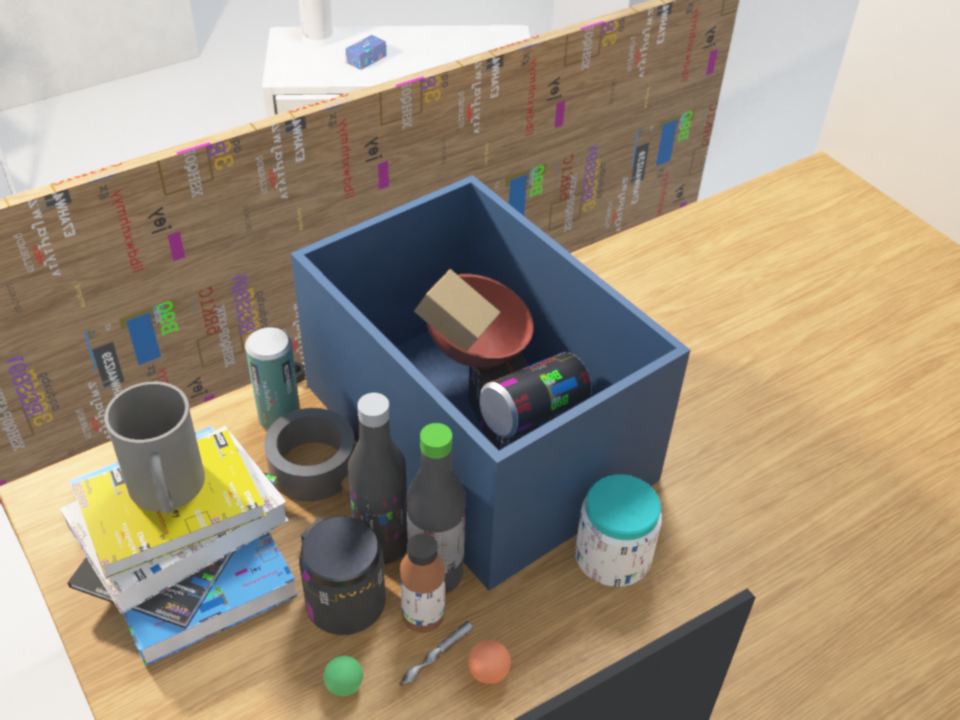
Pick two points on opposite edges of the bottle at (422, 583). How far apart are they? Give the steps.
True size ≈ 4.3 cm
Opposite edges: (401, 583), (444, 583)
Size in pixels = 444 - 401 = 43 px
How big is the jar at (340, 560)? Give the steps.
True size ≈ 12.3 cm
Opposite edges: (338, 517), (345, 634)
Size in pixels = √((345 - 338)² + (634 - 517)²) = 117 px
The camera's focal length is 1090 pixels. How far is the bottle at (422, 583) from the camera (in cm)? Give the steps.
Depth = focal length × true size / size in pixels = 1090 × 4.3 / 43 = 109.0 cm
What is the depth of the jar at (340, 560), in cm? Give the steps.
Depth = focal length × true size / size in pixels = 1090 × 12.3 / 117 = 114.6 cm
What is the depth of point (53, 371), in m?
1.54
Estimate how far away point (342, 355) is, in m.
1.24
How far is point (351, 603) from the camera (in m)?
1.10
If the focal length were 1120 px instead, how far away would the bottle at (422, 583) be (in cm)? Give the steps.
Depth = focal length × true size / size in pixels = 1120 × 4.3 / 43 = 112.0 cm
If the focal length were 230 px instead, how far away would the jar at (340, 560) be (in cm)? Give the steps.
Depth = focal length × true size / size in pixels = 230 × 12.3 / 117 = 24.2 cm
